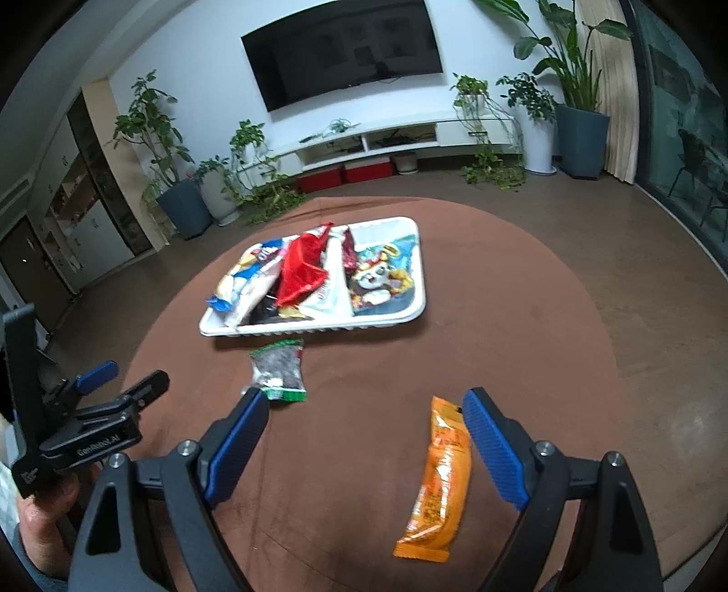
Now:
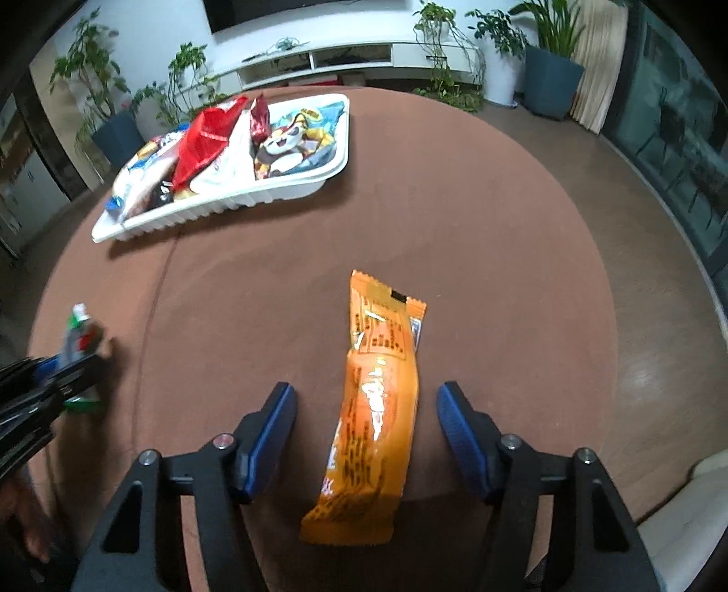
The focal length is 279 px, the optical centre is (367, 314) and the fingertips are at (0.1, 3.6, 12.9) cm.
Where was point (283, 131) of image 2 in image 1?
[370, 265]
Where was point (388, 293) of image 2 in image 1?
[455, 409]
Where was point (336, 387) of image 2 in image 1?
[419, 467]
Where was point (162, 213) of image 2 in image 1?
[277, 329]
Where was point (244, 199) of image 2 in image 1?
[346, 327]
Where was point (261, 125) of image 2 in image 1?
[351, 257]
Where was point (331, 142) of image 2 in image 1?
[411, 283]
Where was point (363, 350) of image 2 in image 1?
[439, 447]
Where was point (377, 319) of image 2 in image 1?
[448, 428]
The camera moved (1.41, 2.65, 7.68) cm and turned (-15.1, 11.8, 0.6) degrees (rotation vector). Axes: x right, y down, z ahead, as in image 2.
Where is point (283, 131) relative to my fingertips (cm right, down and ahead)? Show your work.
Match in image 1: (370, 265)
Lens distortion: too large to triangulate
Estimated depth ≈ 18.6 cm
Right of the camera ≈ -7.0 cm
Down from the camera ≈ -15.2 cm
Offset = (right, down, depth) - fingertips = (-7.0, -15.2, 18.6) - (0.1, 3.6, 12.9) = (-7.1, -18.8, 5.7) cm
Between the fingers? no
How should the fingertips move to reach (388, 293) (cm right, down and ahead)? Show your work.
Match in image 1: (455, 409)
Lens distortion: too large to triangulate
Estimated depth ≈ 13.1 cm
Right of the camera = (x - centre x) · depth / focal length = (388 - 367) · 13.1 / 279 = 1.0 cm
Down from the camera = (y - centre y) · depth / focal length = (293 - 314) · 13.1 / 279 = -1.0 cm
Offset = (right, down, depth) - fingertips = (1.0, -1.0, 13.1) - (0.1, 3.6, 12.9) = (0.9, -4.6, 0.2) cm
Between the fingers? no
